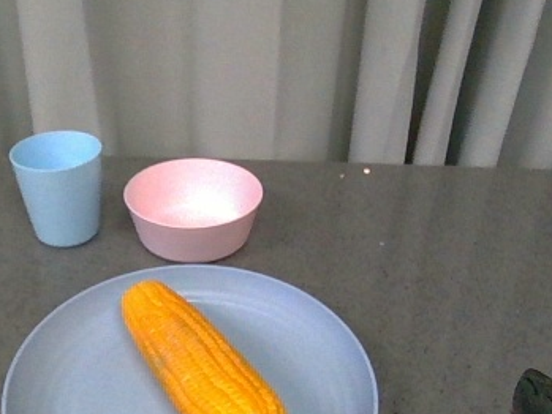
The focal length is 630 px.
Q1. Which of these two is further from the camera: the spot at pixel x=280, y=380, the corn at x=203, y=372?
(A) the corn at x=203, y=372 (B) the spot at pixel x=280, y=380
A1. (B)

Q2. How far off is the spot at pixel x=24, y=261 from whoever took this picture?
(A) 99 cm (B) 52 cm (C) 188 cm (D) 358 cm
A2. (B)

Q3. Is the spot at pixel x=166, y=29 or is the spot at pixel x=312, y=359 the farther one from the camera?
(A) the spot at pixel x=166, y=29 (B) the spot at pixel x=312, y=359
A3. (A)

Q4. Is the spot at pixel x=381, y=141 at less than 56 cm from the camera?
(A) No (B) Yes
A4. (A)

Q5. Give me the depth of the spot at pixel x=538, y=7.
(A) 32 cm (B) 62 cm (C) 8 cm (D) 16 cm
A5. (B)

Q6. I'd like the distance from the camera to the spot at pixel x=84, y=33.
(A) 137 cm (B) 64 cm
A6. (B)

